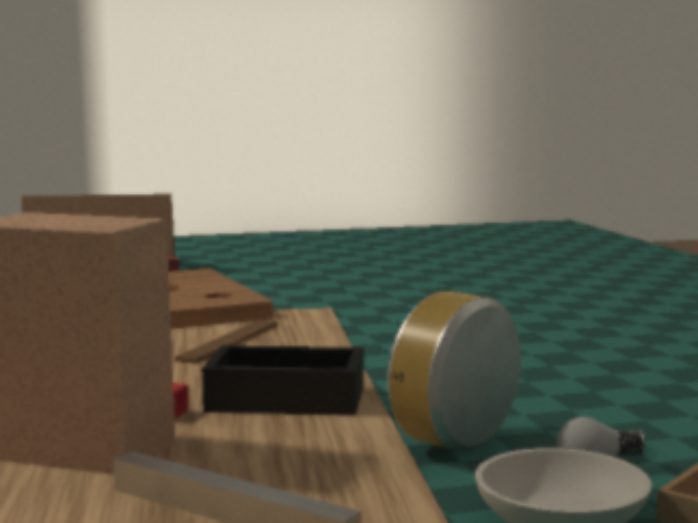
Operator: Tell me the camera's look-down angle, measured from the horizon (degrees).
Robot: 10
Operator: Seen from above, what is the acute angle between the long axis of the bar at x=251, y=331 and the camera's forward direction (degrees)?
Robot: 23
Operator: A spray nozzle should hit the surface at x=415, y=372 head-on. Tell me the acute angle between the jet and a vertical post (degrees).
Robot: 78
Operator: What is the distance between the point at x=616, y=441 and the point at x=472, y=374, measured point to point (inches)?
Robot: 3.3
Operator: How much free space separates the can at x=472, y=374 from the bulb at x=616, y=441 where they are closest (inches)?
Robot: 1.6
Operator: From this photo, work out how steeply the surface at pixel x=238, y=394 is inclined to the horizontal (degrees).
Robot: 90
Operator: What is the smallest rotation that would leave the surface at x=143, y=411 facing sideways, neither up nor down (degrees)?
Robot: 0
